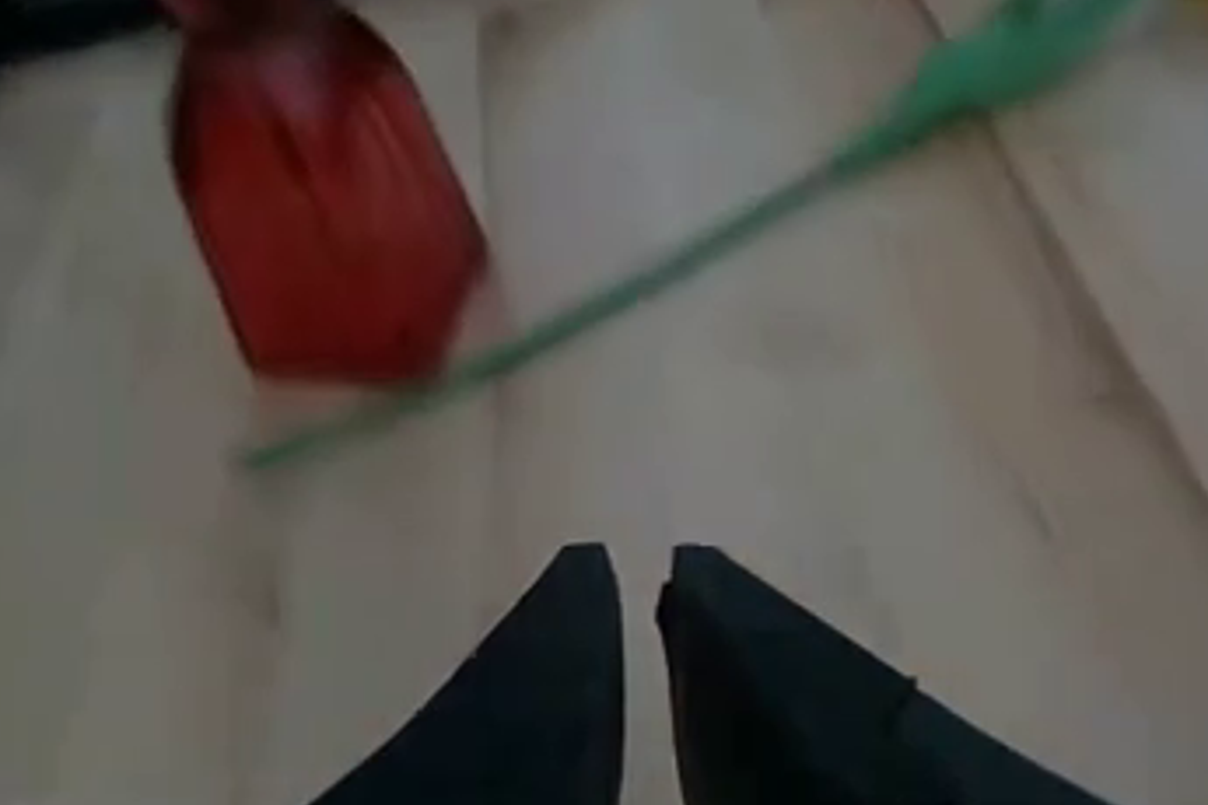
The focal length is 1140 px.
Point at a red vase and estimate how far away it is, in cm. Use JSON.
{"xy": [334, 218], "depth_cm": 25.0}
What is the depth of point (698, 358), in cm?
26.3
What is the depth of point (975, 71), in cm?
29.6
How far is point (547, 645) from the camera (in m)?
0.081
